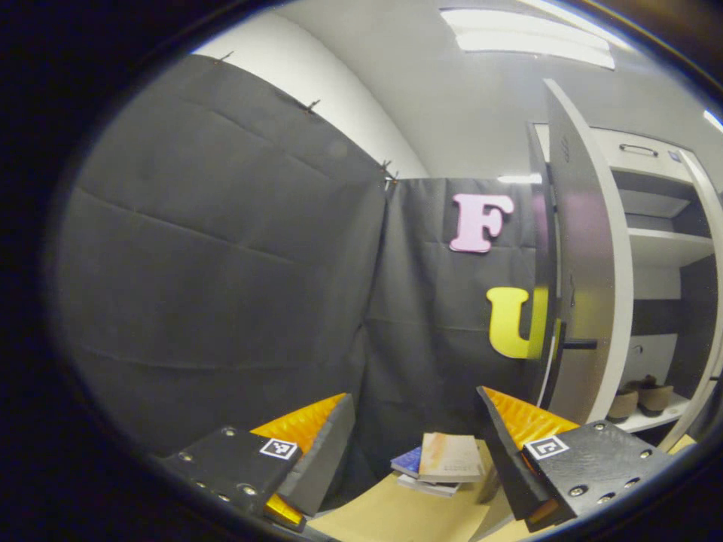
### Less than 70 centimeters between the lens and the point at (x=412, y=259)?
nope

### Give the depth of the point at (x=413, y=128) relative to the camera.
Its depth is about 190.1 centimeters.

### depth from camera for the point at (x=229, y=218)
Roughly 60.2 centimeters from the viewpoint.

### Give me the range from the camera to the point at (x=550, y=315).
That's 30.4 centimeters.

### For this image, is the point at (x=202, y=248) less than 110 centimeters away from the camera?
yep

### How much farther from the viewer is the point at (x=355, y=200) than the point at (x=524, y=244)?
The gap is 22.6 centimeters.

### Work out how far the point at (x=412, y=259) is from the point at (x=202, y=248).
Around 89.6 centimeters, point to point.

